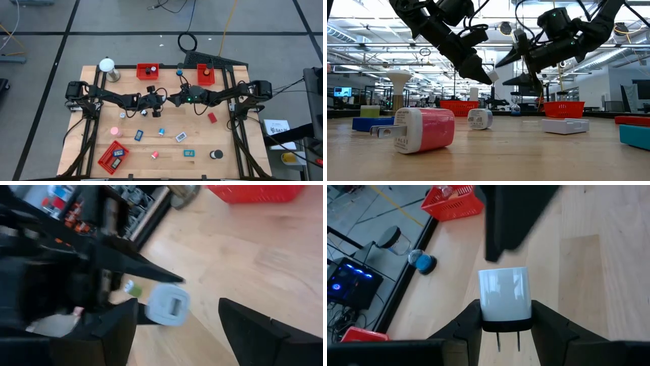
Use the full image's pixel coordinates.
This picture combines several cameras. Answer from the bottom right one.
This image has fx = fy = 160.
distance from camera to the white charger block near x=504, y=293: 8.5 centimeters
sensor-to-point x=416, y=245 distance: 38.5 centimeters
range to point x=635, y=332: 15.1 centimeters
